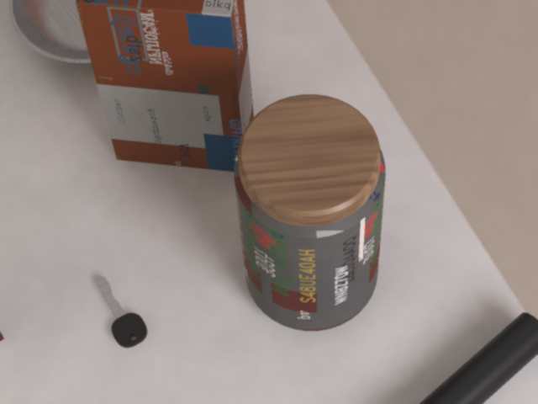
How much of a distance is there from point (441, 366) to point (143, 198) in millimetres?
221

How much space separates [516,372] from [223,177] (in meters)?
0.229

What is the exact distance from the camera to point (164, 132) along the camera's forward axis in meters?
0.853

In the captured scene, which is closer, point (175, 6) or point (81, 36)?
point (175, 6)

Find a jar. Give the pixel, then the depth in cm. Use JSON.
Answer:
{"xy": [310, 210], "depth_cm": 70.0}

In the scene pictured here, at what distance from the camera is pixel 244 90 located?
32.62 inches

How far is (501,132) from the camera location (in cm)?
185.4

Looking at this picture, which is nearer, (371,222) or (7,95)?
(371,222)

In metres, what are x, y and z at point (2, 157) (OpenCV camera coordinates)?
(-0.177, -0.029, 0.897)

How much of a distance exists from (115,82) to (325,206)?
0.587ft

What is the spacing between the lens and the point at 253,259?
2.540 ft

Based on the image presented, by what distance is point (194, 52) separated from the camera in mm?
771

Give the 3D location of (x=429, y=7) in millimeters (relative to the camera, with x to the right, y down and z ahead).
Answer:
(233, -281, 1961)

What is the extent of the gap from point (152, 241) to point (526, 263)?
0.983 meters

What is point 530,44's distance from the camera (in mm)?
1923

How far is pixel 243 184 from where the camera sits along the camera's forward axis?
72.2cm

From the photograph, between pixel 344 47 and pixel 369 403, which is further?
pixel 344 47

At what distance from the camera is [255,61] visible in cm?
92.8
